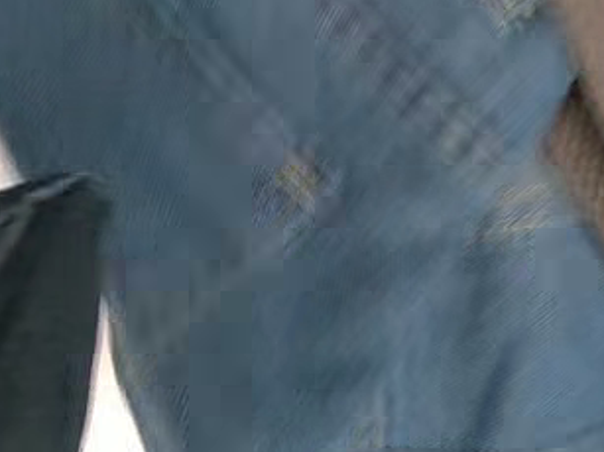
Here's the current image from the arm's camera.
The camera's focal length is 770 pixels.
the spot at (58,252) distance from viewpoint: 8 cm
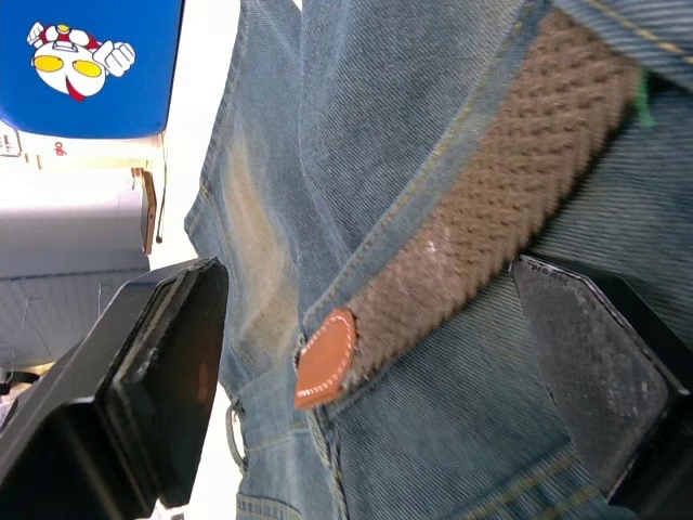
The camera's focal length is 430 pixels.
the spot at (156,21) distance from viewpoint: 46 cm
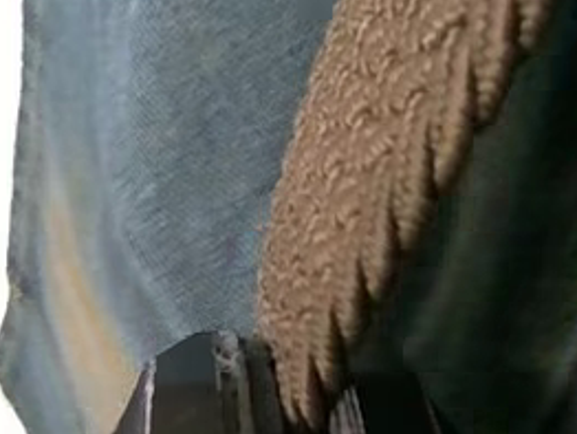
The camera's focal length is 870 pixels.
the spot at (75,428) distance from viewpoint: 36 cm
